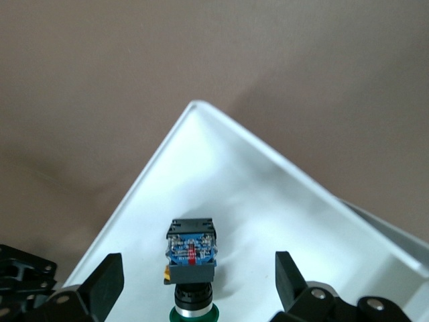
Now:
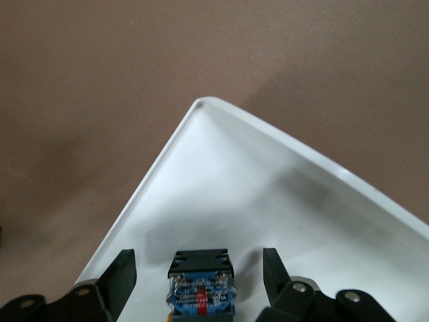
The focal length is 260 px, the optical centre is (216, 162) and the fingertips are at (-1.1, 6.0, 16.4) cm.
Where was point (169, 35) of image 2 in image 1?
[160, 59]
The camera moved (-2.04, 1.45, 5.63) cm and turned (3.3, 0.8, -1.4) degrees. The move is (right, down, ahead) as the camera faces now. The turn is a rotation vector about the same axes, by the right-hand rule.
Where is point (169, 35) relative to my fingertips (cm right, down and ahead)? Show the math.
Same point in image 1: (160, 59)
Lens distortion: small
With the camera's turn undone = (160, 59) rotated by (-3.3, -0.8, 1.4) degrees = (160, 74)
Parallax in y = 74 - 35 = 39 px
Pixels from centre = 74 - 162 = -88 px
Depth = (focal length * move down - pixels from centre * move ahead) / parallax = (260 * 1.45 - (-88) * 5.63) / 39 = (377 - (-495.44)) / 39 = 872.44 / 39 = 22.4 cm
Right of the camera = (x - centre x) * depth / focal length = (169 - 216) * 22.4 / 260 = -4.0 cm
Down from the camera = (y - centre y) * depth / focal length = (35 - 162) * 22.4 / 260 = -10.9 cm
From the fingertips = (right, down, depth) - fingertips = (-4.0, -10.9, 22.4) - (-1.1, 6.0, 16.4) = (-2.9, -16.9, 6.0) cm
Would the fingertips close on that exact spot? no
